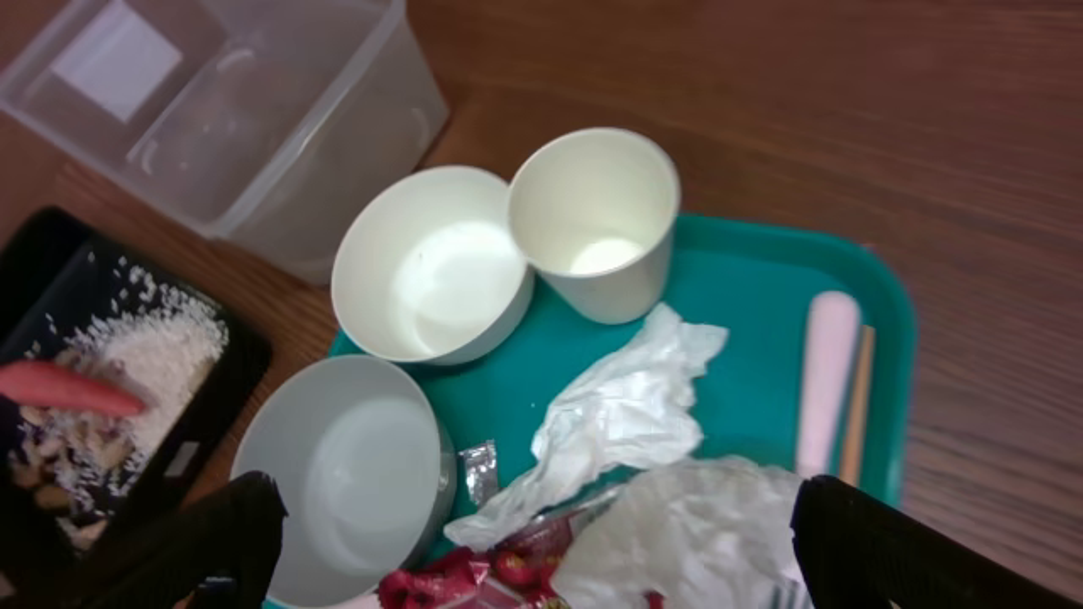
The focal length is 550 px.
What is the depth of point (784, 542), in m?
0.215
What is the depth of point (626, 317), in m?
0.289
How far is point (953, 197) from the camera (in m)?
0.283
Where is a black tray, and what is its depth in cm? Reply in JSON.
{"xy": [61, 281], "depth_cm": 45.7}
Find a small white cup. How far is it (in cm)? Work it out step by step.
Position in the image: (596, 186)
Endpoints: (576, 308), (605, 129)
Size in the image = √((605 − 576)² + (308 − 129)²) = 181 px
Physical size ≈ 8.5 cm
Distance from the camera = focal length × physical size ÷ size in the image = 550 × 8.5 ÷ 181 = 25.8 cm
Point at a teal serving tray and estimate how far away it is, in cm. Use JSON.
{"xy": [750, 273], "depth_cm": 29.4}
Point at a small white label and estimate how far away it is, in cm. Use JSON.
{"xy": [119, 60], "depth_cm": 46.1}
